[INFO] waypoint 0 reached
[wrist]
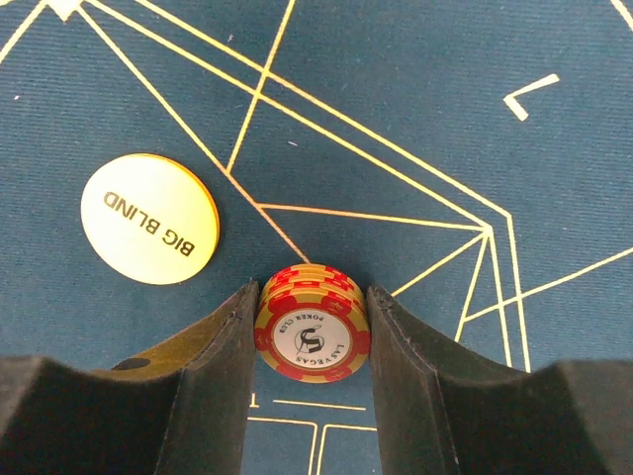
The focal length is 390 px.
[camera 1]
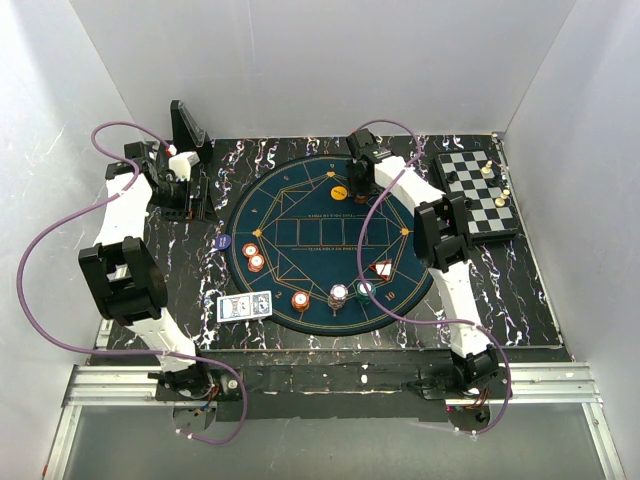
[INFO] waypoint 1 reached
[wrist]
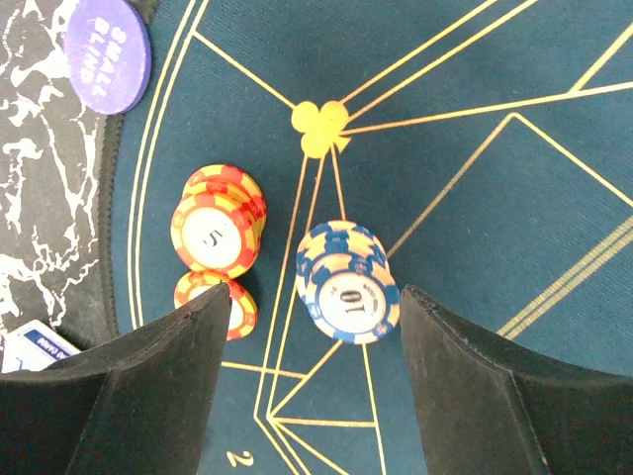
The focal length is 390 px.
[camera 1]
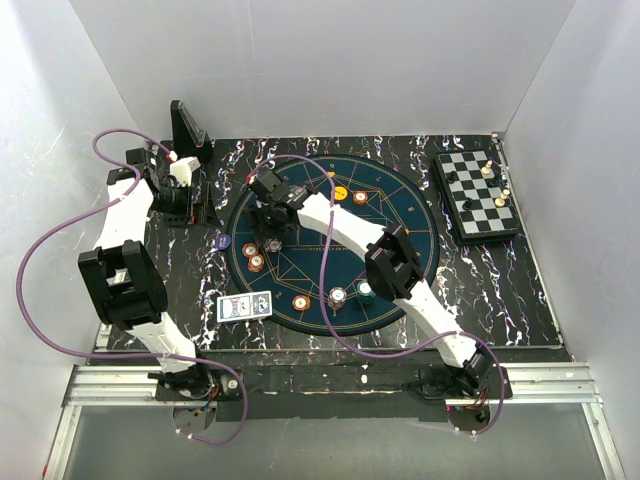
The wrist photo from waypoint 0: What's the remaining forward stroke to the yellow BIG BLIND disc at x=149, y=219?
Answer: 1.1 cm
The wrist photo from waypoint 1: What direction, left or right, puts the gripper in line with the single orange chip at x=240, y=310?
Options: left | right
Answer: left
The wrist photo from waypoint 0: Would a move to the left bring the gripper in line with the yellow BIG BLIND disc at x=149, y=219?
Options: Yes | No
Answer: Yes
